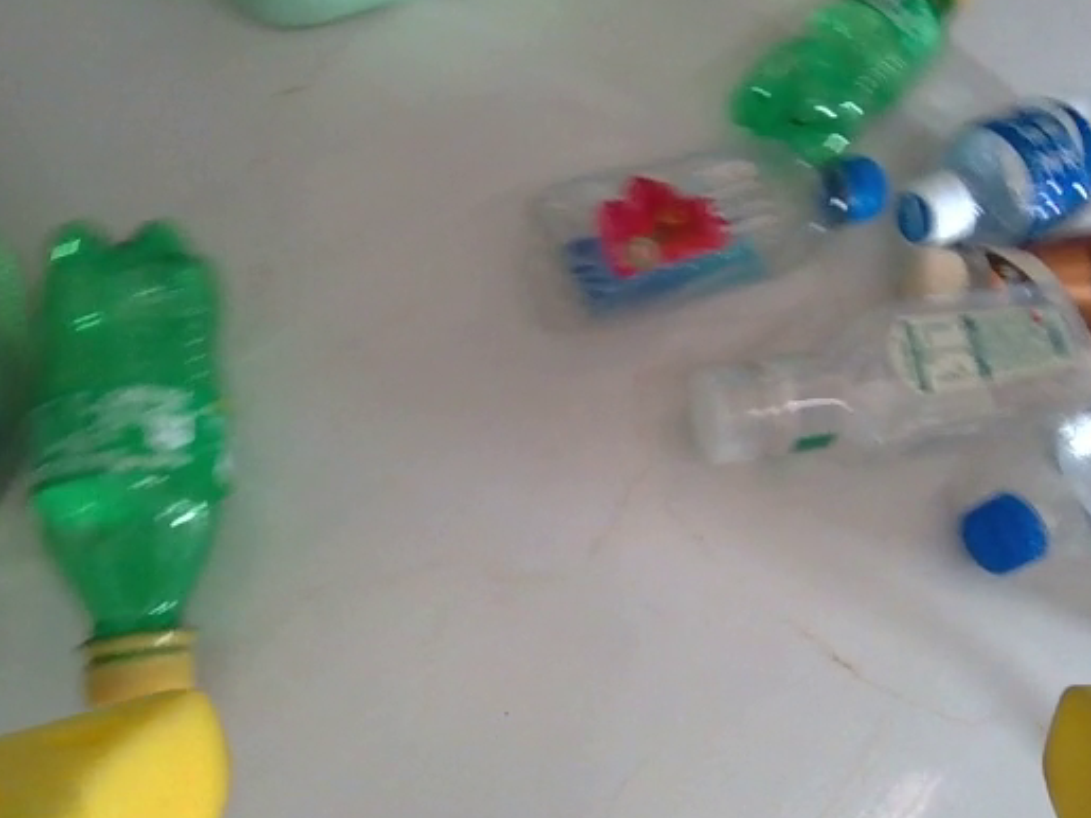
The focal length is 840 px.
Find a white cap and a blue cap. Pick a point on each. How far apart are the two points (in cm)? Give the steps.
White cap: pixel (937, 210), depth ≈ 37.1 cm
Blue cap: pixel (1003, 530), depth ≈ 33.3 cm
Gap in the image plane ≈ 13.9 cm
Depth gap = 37.1 − 33.3 = 3.8 cm
Total distance = √(gap in the image plane² + depth gap²) = √(13.9² + 3.8²) = 14.4 cm
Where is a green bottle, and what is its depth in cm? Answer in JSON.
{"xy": [132, 435], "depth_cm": 25.5}
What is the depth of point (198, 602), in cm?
29.6
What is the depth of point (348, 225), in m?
0.363
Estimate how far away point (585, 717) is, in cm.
30.6
